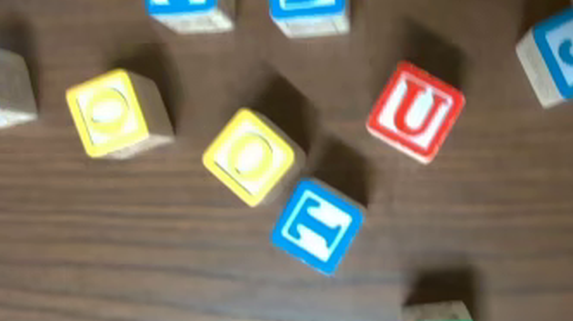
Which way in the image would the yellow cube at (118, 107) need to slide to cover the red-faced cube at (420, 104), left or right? Right
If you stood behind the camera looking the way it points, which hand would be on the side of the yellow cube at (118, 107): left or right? Left
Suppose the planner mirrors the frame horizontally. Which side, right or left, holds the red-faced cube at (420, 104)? Left
